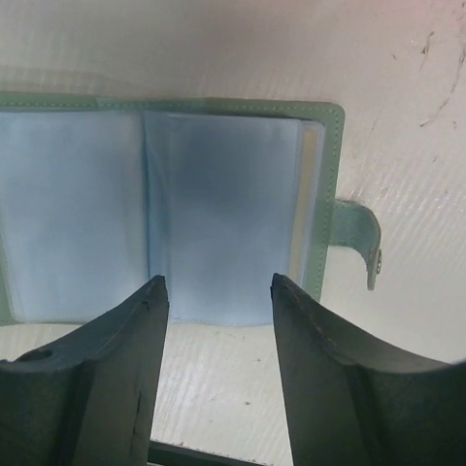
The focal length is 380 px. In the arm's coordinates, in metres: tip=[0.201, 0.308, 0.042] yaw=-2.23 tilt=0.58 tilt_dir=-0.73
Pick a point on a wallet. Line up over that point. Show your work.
Wallet: at (100, 194)
Going straight down, the gripper lands at: (214, 253)
Gap right in the picture ≈ -0.049 m
Gap up in the picture ≈ 0.028 m
Picture right, in the arm's axes = (cos(yaw), sin(yaw)) = (cos(-2.23), sin(-2.23)) = (-0.612, -0.790)
Picture up, in the arm's axes = (-sin(yaw), cos(yaw)) = (0.790, -0.612)
Move = gap right × picture right + gap up × picture up = -0.049 × (-0.612, -0.790) + 0.028 × (0.790, -0.612) = (0.052, 0.022) m
Target = tip + move = (0.201, 0.308) + (0.052, 0.022) = (0.253, 0.330) m
Distance to move = √(0.052² + 0.022²) = 0.056 m
Already lined up (within 0.02 m)? 0.056 ≥ 0.02, so no
